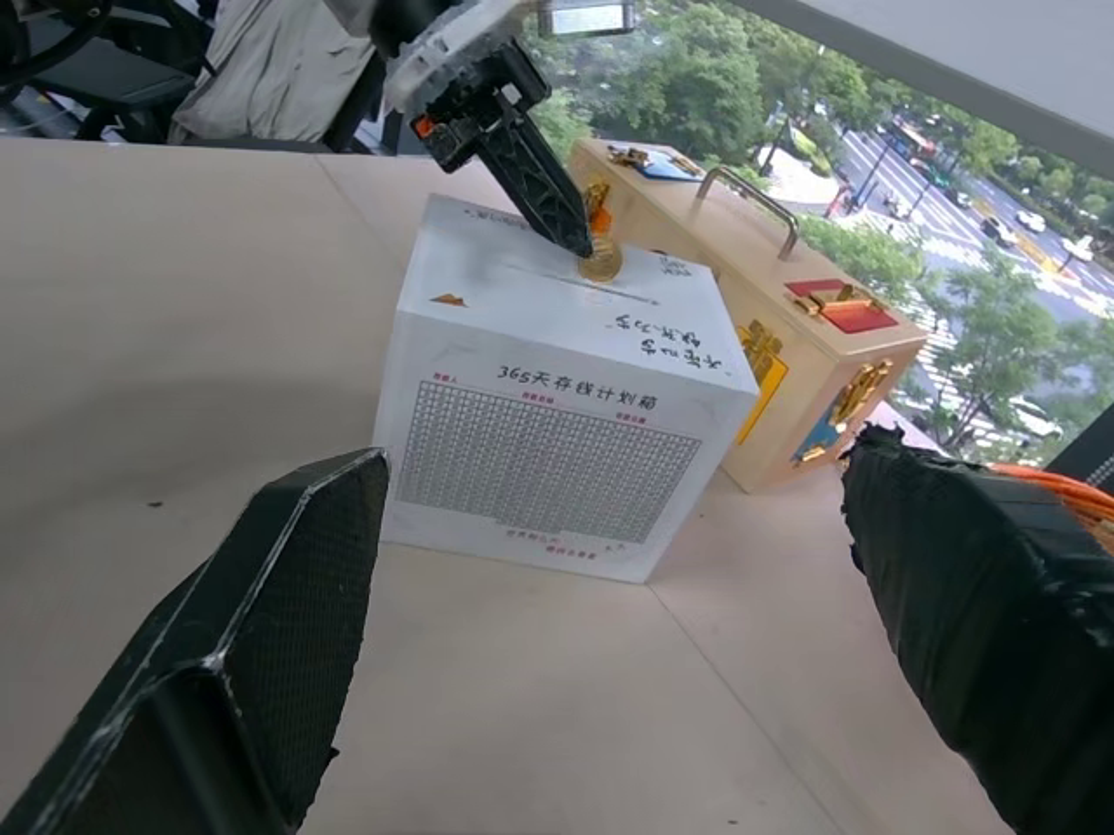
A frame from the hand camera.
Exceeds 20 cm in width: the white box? nope
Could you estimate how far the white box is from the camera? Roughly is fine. 31 cm
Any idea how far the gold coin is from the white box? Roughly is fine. 9 cm
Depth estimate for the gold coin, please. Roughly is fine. 33 cm
